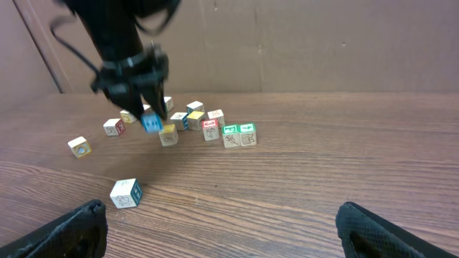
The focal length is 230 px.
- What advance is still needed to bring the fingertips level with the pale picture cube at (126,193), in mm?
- The approach-axis offset between the TCP and the pale picture cube at (126,193) is 187 mm.
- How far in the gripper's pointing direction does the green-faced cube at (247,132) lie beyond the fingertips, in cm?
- Counting only the direction the gripper points, the green-faced cube at (247,132) is ahead of the jaw tips by 30.7 cm.
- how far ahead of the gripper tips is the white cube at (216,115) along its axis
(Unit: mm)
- In the gripper's forward direction, the gap from the tips to the white cube at (216,115) measures 387 mm.
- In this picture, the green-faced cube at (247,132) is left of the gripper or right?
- Relative to the gripper, the green-faced cube at (247,132) is on the right.
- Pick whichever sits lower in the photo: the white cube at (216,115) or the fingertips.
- In the photo, the fingertips appear lower than the white cube at (216,115).
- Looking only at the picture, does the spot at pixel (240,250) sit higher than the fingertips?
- No.
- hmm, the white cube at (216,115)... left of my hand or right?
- Compared with the jaws, the white cube at (216,115) is off to the left.
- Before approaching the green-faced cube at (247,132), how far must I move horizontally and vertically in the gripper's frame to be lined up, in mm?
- Aligning the claw with the green-faced cube at (247,132) in the gripper's frame takes 34 mm right and 110 mm down.
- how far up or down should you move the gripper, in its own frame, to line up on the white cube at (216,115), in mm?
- The up/down offset of the white cube at (216,115) from the tool axis, in the gripper's frame, is 108 mm down.
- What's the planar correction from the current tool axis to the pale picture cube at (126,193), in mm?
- Aligning the claw with the pale picture cube at (126,193) in gripper coordinates takes 144 mm left and 148 mm down.
